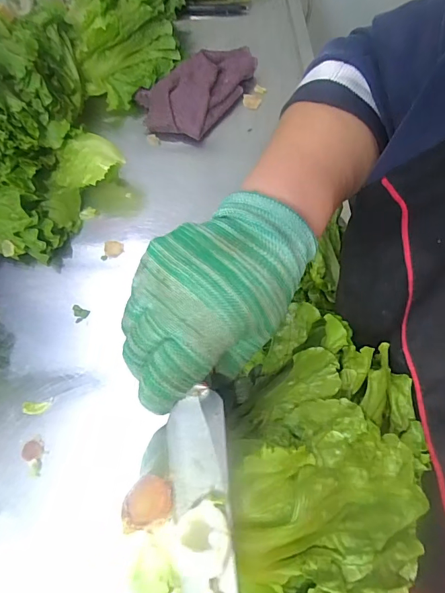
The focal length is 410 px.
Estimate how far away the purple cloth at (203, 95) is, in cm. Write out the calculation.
Opposite edges: (147, 132), (253, 56)
Physical span ≈ 18.6 cm
Span in pixels = √((253 - 147)² + (132 - 56)²) = 130 px
Depth = focal length · physical span / span in pixels = 410 · 18.6 / 130 = 58.7 cm
